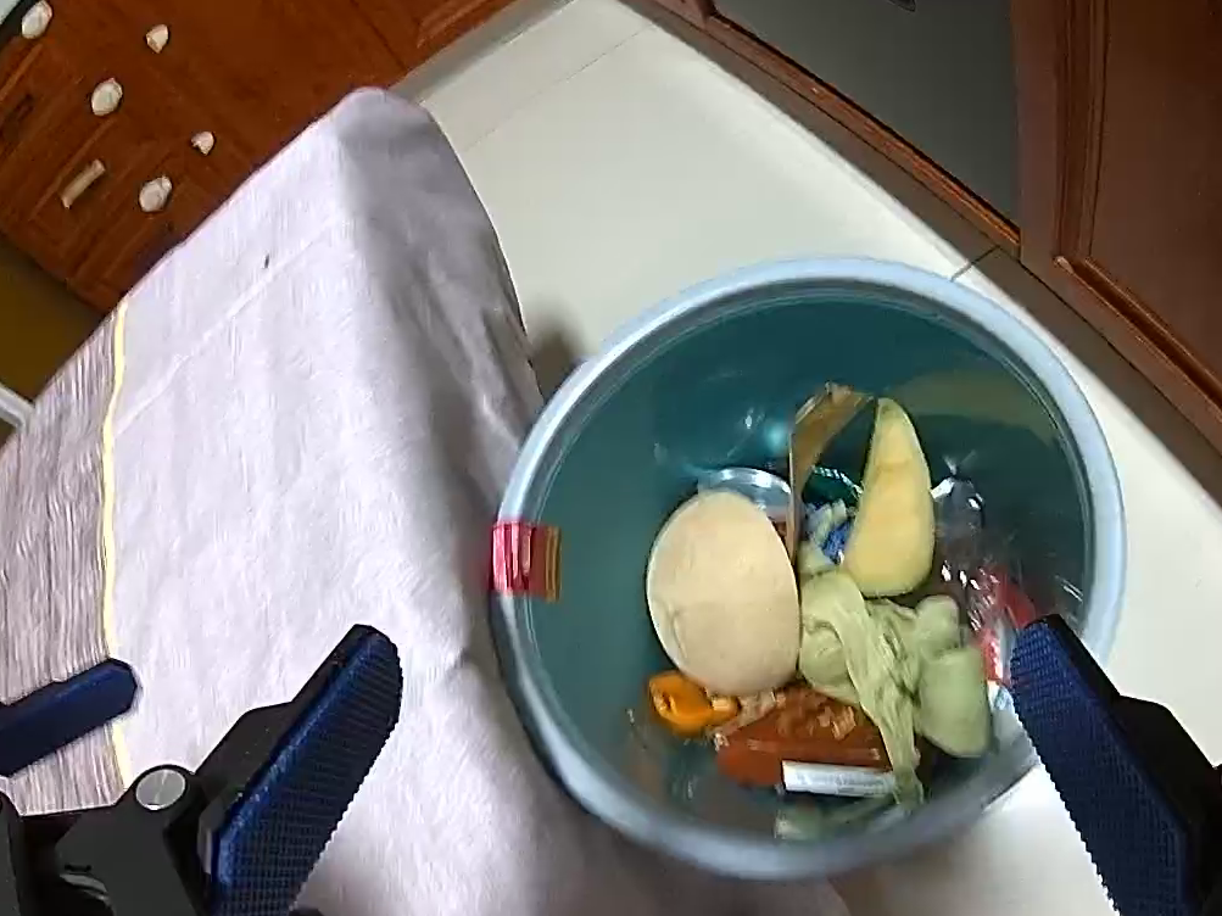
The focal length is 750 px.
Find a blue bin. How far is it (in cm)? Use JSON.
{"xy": [1083, 464], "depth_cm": 23.5}
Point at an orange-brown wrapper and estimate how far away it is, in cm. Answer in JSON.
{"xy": [796, 737], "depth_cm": 32.5}
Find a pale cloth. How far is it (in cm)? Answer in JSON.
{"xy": [255, 487], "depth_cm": 28.2}
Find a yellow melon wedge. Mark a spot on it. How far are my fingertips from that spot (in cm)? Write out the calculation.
Where the fingertips would meet: at (712, 626), depth ~ 12.9 cm
Yellow melon wedge: at (888, 507), depth ~ 35.7 cm
Ahead = object depth - fingertip depth = 35.7 - 12.9 = 22.8 cm
Right of the fingertips ~ 8.8 cm
Down from the fingertips ~ 0.6 cm
Distance = sqrt(ahead**2 + right**2 + down**2) = sqrt(22.8**2 + 8.8**2 + 0.6**2) = 24.4 cm
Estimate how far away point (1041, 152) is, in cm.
51.7
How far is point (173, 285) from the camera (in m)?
0.407
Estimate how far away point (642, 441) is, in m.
0.348
